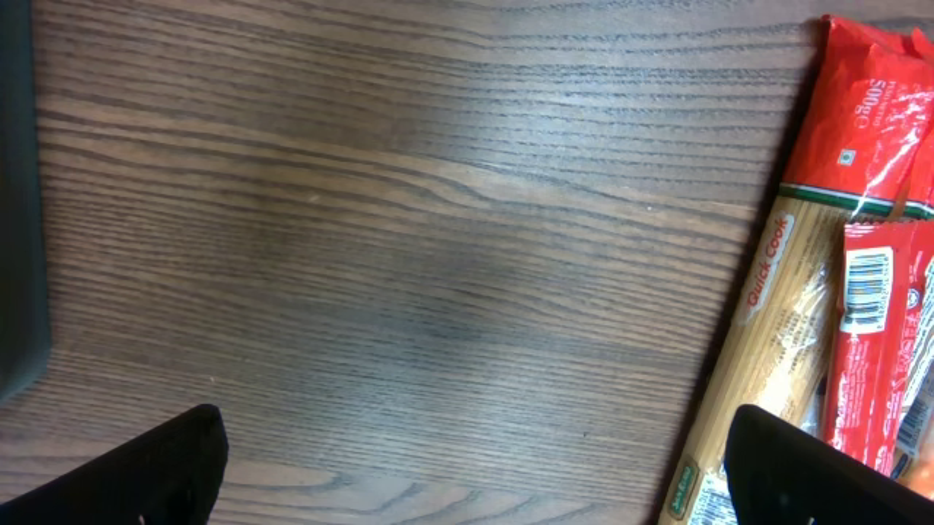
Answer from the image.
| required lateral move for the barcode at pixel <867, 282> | Right |
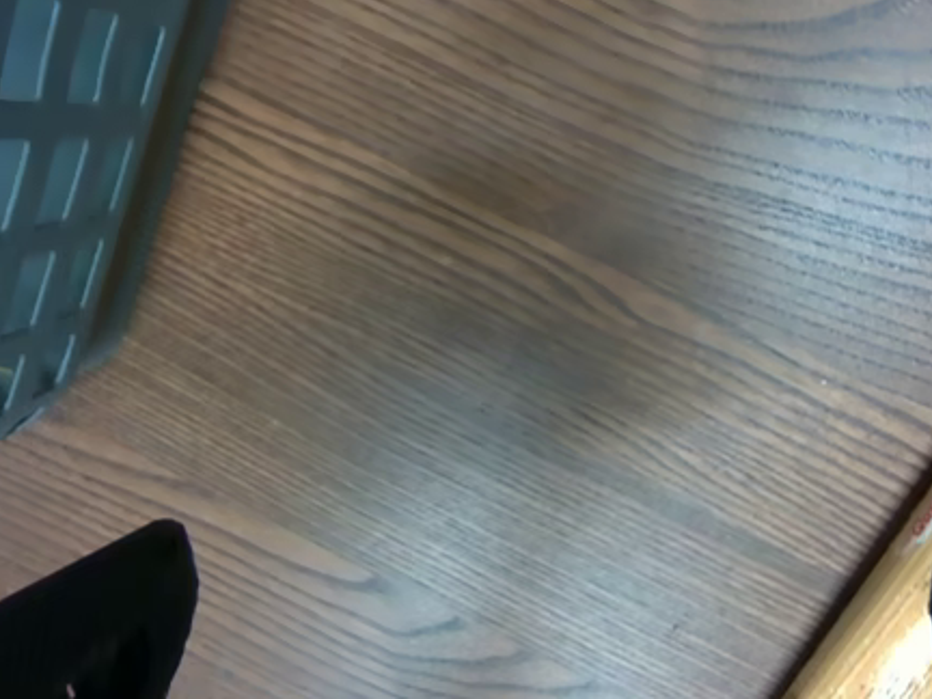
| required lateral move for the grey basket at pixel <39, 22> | Left |
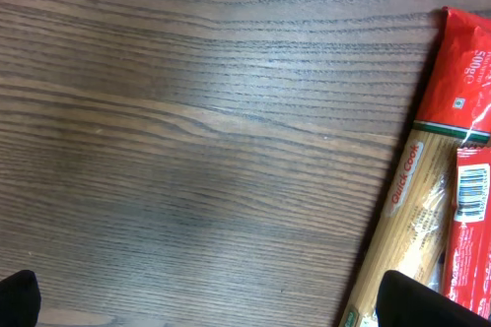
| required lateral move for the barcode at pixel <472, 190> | Right |
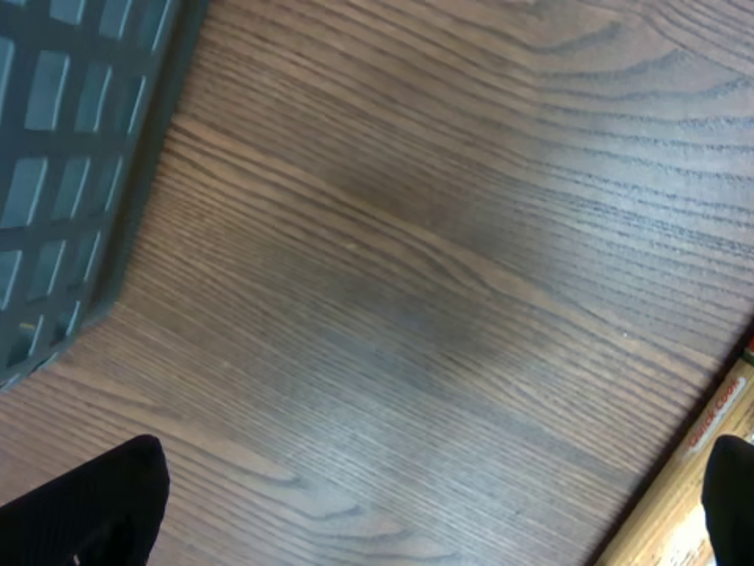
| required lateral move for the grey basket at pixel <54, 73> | Left |
